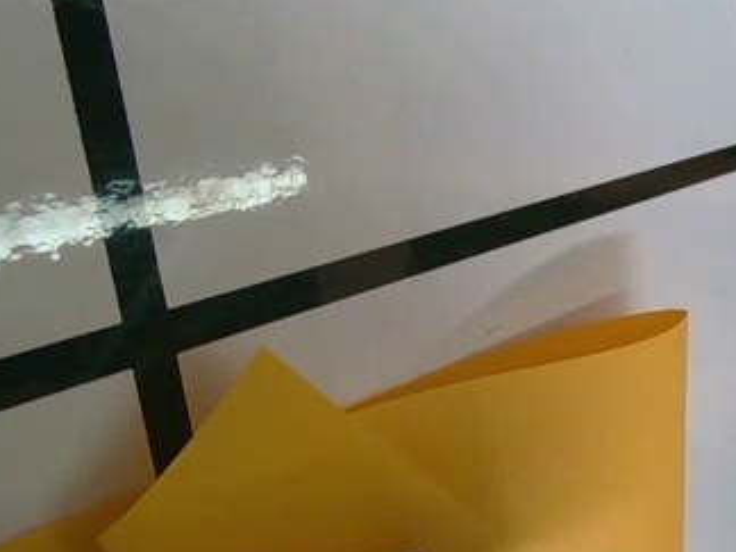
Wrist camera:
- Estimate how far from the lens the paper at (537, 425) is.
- 10.6 centimeters
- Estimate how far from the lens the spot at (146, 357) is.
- 7.9 centimeters
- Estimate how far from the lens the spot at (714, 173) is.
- 12.7 centimeters
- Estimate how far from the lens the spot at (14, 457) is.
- 7.4 centimeters
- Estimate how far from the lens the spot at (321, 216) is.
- 8.8 centimeters
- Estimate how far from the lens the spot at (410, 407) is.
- 9.6 centimeters
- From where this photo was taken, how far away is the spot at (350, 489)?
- 9.2 centimeters
